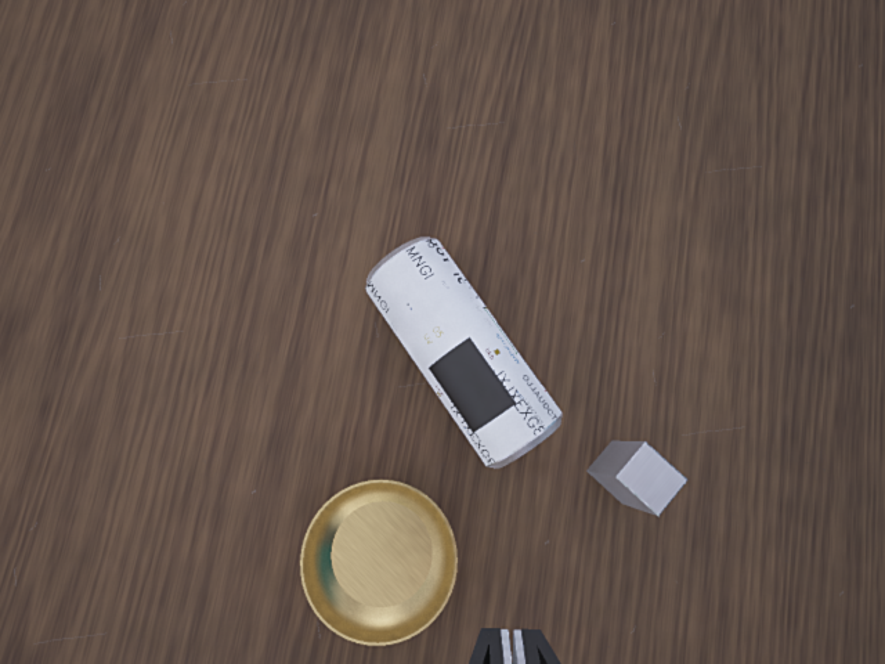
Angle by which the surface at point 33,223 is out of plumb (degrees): 90°
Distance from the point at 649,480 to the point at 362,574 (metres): 0.17 m
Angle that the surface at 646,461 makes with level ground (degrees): 0°
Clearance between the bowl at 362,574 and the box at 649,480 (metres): 0.09 m
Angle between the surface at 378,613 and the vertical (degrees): 56°
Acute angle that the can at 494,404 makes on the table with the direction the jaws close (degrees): 54°
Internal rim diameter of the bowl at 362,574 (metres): 0.08 m
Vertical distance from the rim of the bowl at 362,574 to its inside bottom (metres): 0.02 m
